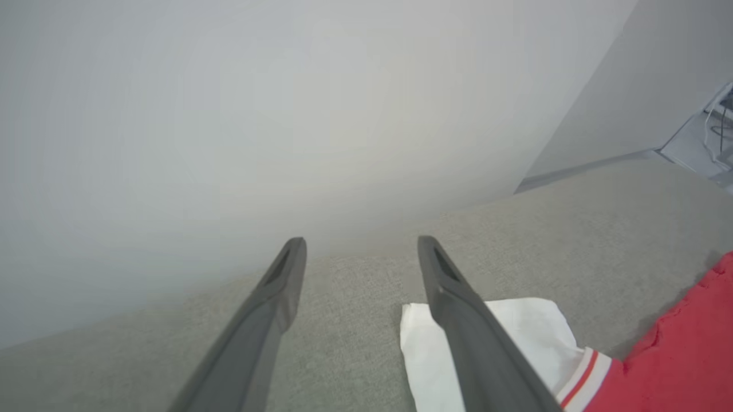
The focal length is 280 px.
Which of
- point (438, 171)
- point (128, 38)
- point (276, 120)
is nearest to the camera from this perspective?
point (128, 38)

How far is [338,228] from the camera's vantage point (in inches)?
19.79

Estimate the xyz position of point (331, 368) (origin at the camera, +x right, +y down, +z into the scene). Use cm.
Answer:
(-2.5, 10.6, 19.6)

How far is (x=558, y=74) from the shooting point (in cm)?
44.8

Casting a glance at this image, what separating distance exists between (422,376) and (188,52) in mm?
328

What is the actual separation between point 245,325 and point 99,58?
287 mm

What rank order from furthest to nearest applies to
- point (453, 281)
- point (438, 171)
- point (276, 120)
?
1. point (438, 171)
2. point (276, 120)
3. point (453, 281)

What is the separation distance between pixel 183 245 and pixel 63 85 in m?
0.225

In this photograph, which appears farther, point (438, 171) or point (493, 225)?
point (438, 171)

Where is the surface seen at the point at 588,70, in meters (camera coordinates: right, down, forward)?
(0.386, -0.261, 0.471)

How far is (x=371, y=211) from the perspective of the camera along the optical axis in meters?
0.505

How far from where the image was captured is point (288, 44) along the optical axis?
0.875 feet

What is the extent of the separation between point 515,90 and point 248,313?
0.502 m

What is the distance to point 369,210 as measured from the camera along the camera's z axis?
50.2 cm

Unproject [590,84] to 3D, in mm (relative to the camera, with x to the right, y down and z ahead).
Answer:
(417, -252, 507)

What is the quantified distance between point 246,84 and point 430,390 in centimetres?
31.5

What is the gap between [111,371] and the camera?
181mm

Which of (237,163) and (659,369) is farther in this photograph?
(237,163)

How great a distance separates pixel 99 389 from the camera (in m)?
0.172

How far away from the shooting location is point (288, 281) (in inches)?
3.32

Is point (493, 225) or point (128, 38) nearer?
point (128, 38)

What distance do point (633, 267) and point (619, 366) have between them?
14.2cm

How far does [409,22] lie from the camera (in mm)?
295
